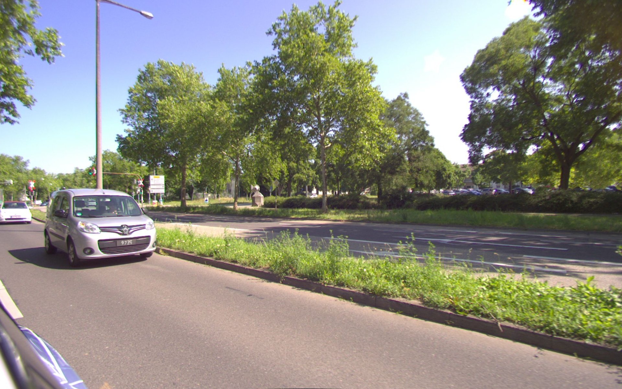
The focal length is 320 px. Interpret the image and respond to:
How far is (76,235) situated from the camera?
7.66 m

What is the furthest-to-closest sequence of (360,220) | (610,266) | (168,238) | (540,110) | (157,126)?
(157,126) > (540,110) > (360,220) > (168,238) > (610,266)

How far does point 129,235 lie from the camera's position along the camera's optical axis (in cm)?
824

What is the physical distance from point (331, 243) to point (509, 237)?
643 cm

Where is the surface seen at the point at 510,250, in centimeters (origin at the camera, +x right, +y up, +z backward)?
(539, -146, -853)

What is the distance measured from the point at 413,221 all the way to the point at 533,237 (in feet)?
20.8

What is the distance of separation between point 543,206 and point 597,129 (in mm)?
13457

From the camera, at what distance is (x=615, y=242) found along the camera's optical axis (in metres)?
9.80

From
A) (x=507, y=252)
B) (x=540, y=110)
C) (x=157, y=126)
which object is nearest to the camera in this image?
(x=507, y=252)

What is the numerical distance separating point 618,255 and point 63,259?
521 inches

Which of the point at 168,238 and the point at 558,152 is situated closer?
the point at 168,238

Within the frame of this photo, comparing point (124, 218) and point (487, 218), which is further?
point (487, 218)

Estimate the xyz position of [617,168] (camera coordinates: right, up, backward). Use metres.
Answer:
(28.74, 2.20, -29.82)

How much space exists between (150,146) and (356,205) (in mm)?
24038

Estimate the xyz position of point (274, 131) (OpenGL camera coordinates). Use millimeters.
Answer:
(-2443, 4596, -24621)

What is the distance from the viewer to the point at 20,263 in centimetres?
764

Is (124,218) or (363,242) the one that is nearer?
(124,218)

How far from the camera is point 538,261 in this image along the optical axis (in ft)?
22.7

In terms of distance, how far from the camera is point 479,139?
72.4 ft

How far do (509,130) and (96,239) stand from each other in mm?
23753

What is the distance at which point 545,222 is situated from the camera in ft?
47.8

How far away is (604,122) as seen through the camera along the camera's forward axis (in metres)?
23.9

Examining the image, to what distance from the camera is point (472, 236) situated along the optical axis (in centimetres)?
1167
